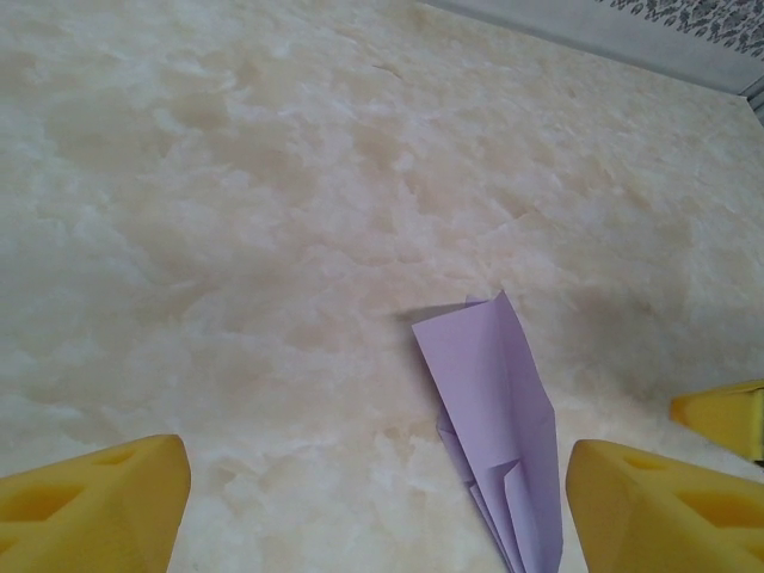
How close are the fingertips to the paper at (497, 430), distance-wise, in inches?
About 8.4 in straight-line.
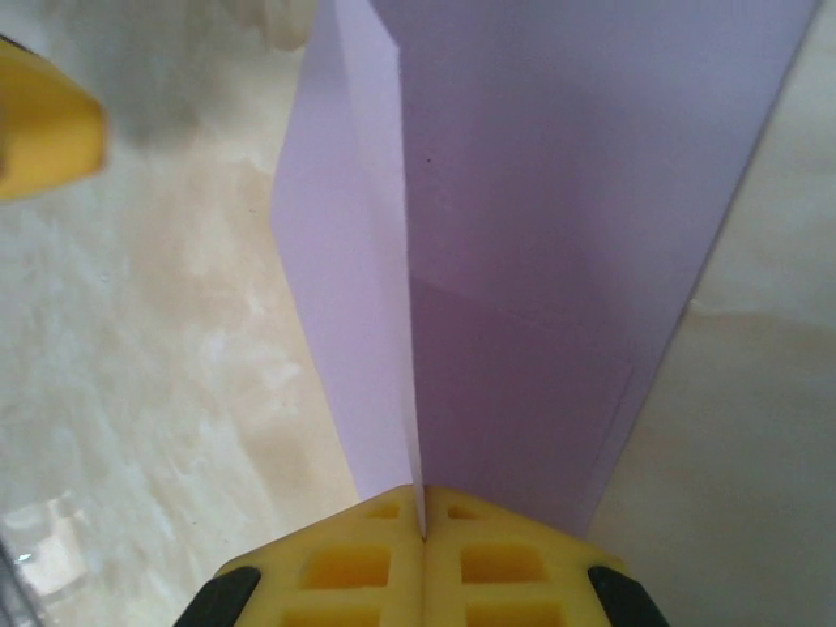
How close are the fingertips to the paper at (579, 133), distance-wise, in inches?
About 2.8 in straight-line.
